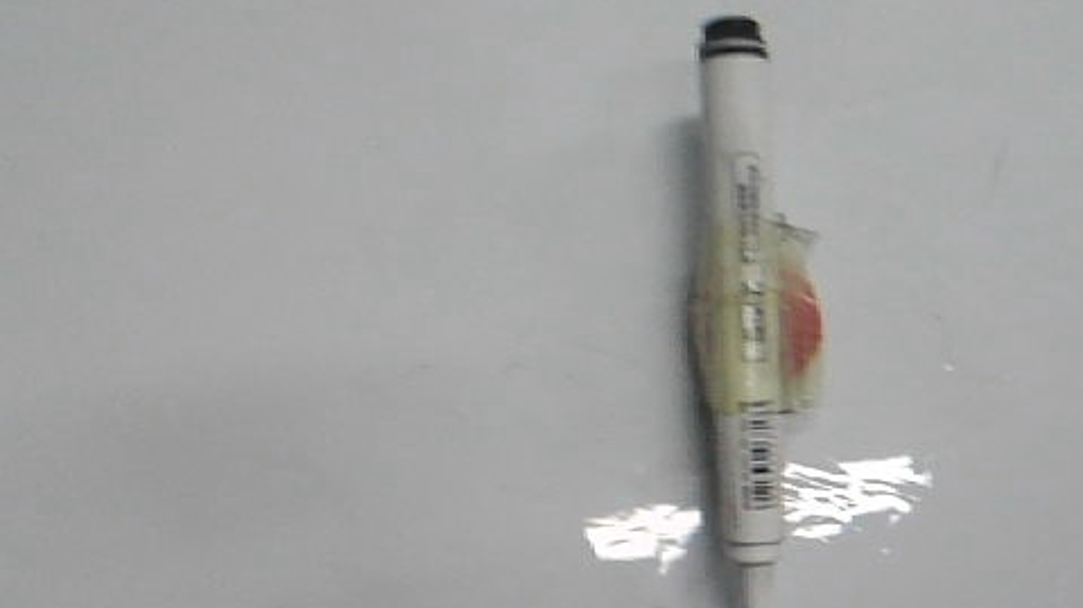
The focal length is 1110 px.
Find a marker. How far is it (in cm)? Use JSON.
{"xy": [754, 367], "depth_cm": 23.4}
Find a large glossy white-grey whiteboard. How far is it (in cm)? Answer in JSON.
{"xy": [317, 480], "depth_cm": 24.8}
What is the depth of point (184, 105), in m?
0.24
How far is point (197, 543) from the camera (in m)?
0.24
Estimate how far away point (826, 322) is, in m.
0.26
